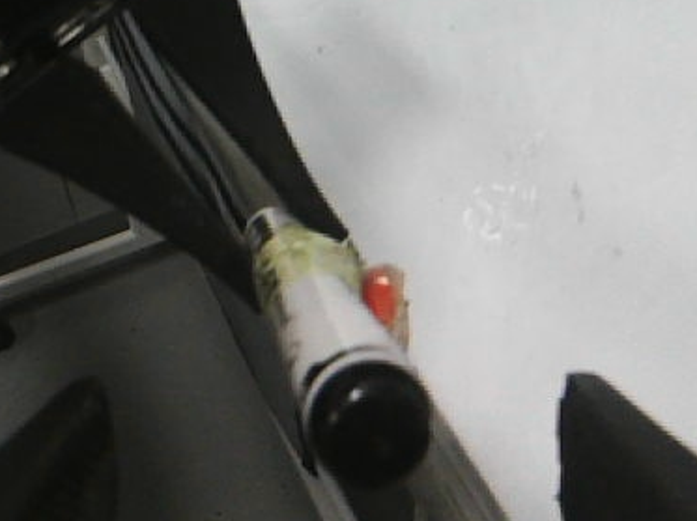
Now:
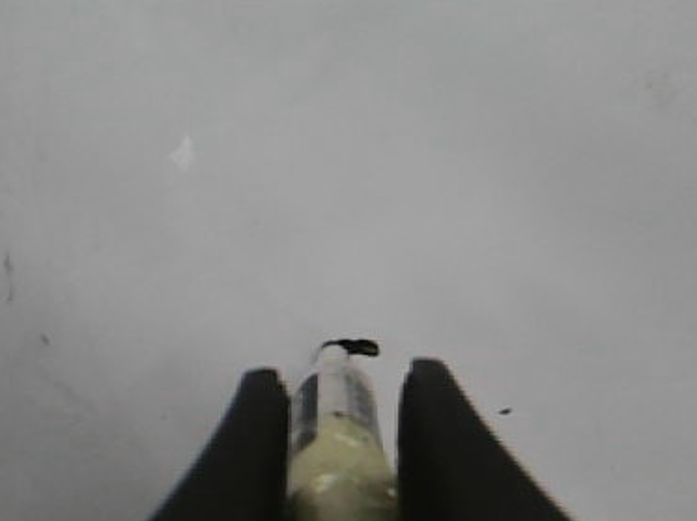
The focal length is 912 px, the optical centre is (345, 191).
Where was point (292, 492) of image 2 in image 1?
on the gripper
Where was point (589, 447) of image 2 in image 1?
out of view
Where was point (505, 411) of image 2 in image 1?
out of view
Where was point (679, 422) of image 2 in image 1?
out of view
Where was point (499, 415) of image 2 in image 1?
out of view
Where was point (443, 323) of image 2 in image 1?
out of view
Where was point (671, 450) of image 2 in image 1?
out of view
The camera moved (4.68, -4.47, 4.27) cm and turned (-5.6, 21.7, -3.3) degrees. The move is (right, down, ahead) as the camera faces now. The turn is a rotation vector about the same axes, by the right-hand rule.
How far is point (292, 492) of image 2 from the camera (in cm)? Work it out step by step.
Same point in image 1: it moves with the camera, so can't triangulate
Depth by eye ≈ 9.2 cm
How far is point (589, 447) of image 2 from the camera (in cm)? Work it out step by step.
Same point in image 1: out of view, so can't triangulate
Depth by eye ≈ 17.8 cm
